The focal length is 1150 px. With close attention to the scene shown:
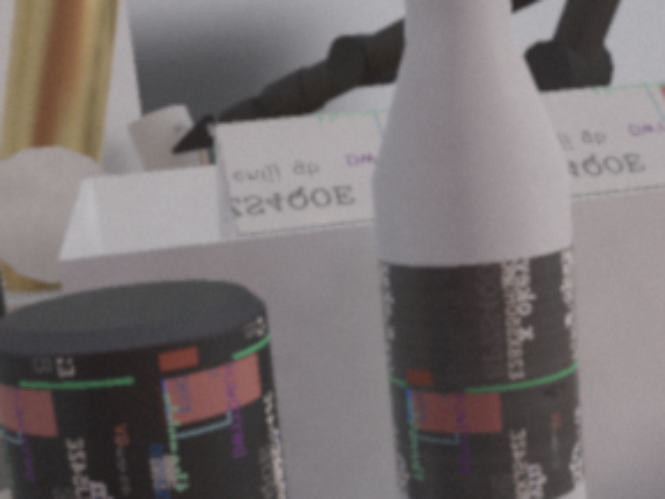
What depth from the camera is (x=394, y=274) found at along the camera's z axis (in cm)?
34.1

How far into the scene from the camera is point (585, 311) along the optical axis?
1.368 feet

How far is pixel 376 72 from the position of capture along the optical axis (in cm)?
115.3

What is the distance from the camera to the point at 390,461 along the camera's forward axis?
0.410 metres

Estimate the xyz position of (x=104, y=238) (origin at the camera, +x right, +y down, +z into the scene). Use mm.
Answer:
(-151, -7, 771)

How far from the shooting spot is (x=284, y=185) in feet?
1.496

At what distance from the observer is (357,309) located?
0.401 metres

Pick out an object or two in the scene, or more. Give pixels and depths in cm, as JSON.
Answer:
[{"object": "bottle", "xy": [477, 277], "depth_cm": 32.7}]

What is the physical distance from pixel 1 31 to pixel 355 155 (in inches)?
37.02

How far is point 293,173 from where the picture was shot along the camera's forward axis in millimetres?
461

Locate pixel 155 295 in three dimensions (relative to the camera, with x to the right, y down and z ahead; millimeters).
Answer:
(-43, 11, 283)

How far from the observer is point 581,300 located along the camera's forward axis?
0.416 metres
